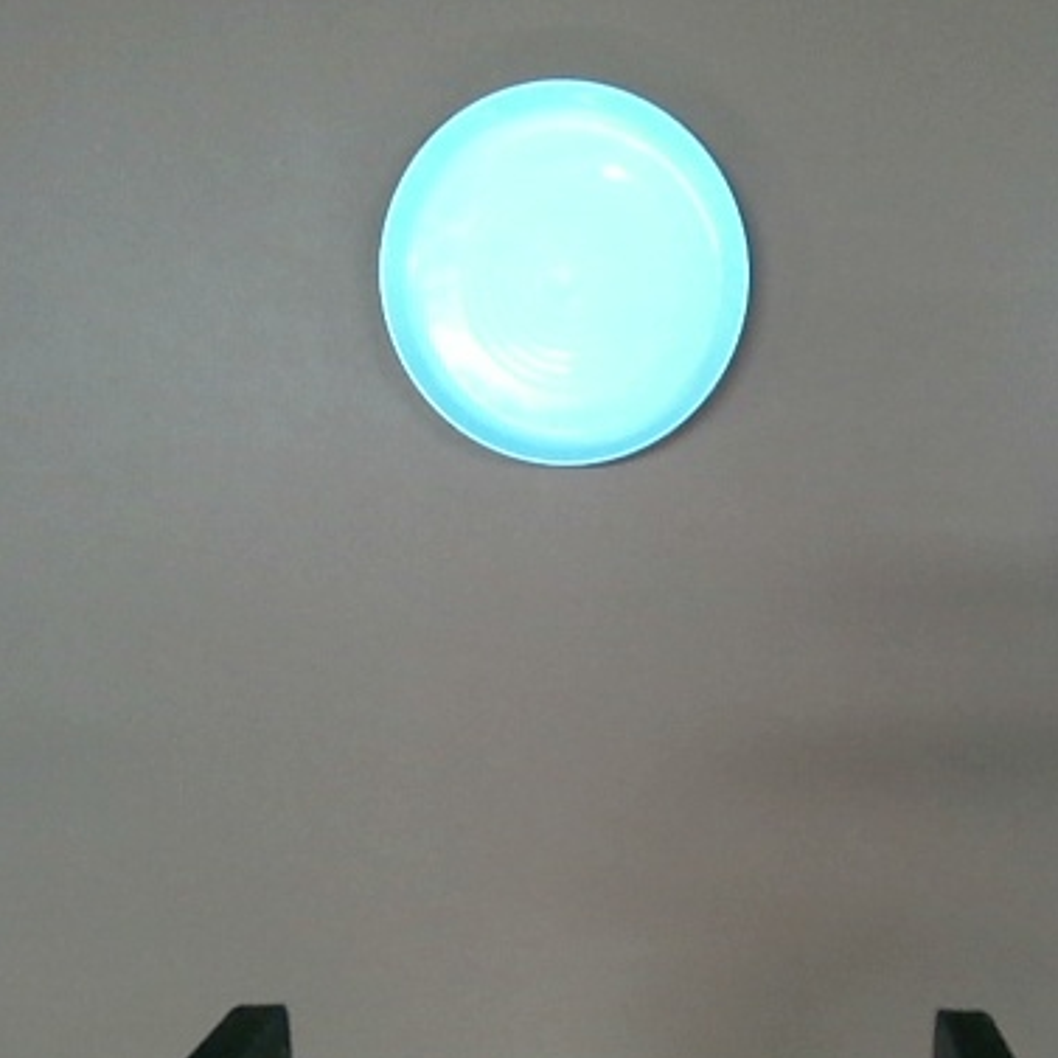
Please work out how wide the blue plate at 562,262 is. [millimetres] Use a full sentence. The blue plate at 562,262 is approximately 186 mm in width.
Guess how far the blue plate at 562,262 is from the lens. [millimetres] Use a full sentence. The distance from the camera to the blue plate at 562,262 is 557 mm.
